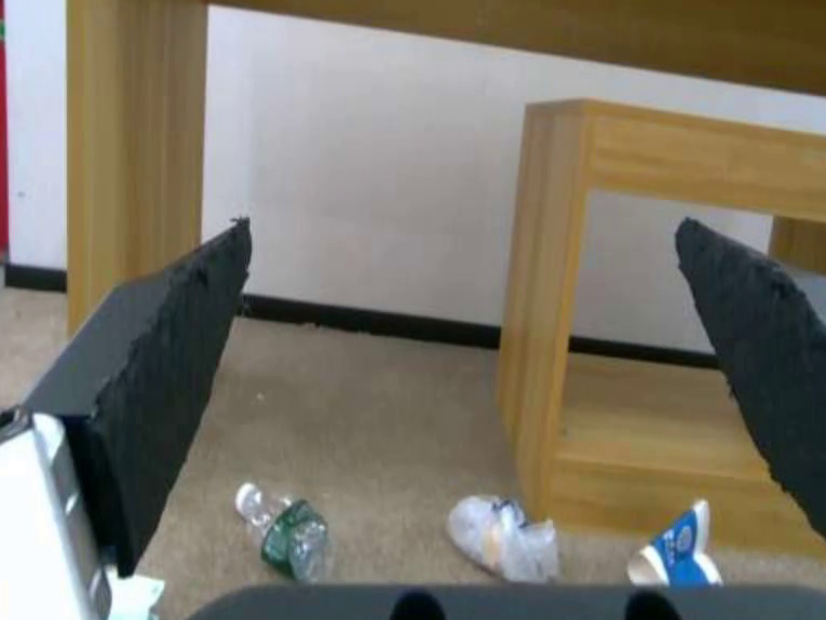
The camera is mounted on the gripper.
Query: Depth of the translucent white plastic bag at [489, 527] from the viewer (millimetres)?
Result: 669 millimeters
